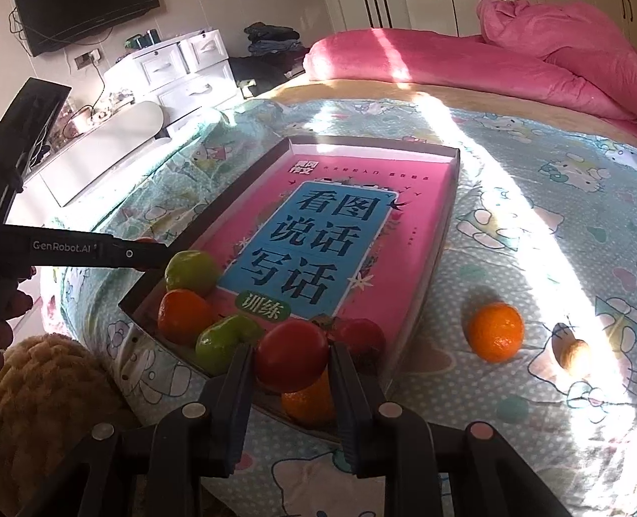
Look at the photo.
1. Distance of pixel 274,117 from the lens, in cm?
55.2 cm
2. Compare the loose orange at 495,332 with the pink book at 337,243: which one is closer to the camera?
the loose orange
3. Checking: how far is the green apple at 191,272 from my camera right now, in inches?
9.2 in
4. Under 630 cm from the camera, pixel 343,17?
yes
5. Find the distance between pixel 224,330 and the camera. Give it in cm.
16.8 cm
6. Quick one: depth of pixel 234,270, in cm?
26.7 cm
